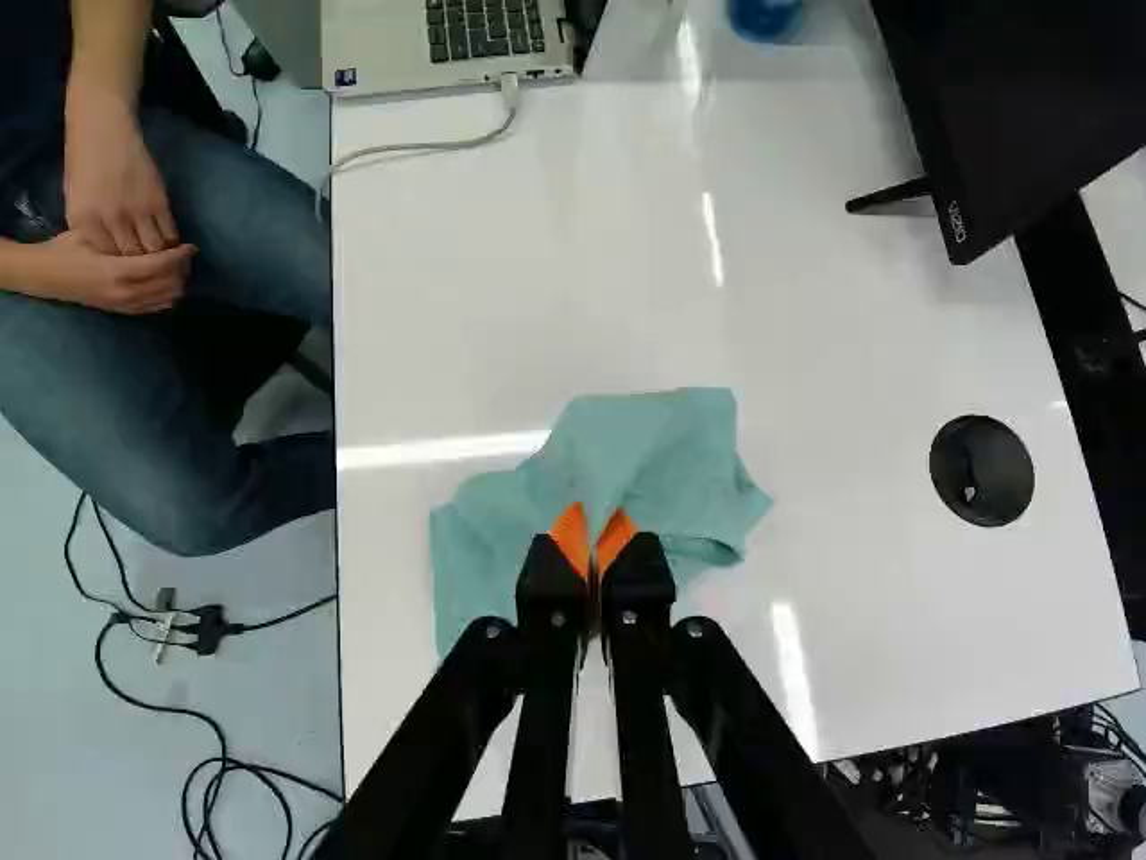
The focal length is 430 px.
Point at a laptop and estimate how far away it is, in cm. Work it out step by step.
Location: (384, 45)
Edges: (323, 48), (575, 48)
Apparent size = 575 − 323 = 252 px
Real size ≈ 22.5 cm
Distance = focal length × real size ÷ apparent size = 430 × 22.5 ÷ 252 = 38.4 cm
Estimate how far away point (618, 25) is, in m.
0.40
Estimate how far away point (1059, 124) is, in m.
0.24
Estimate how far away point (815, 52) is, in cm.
40.7
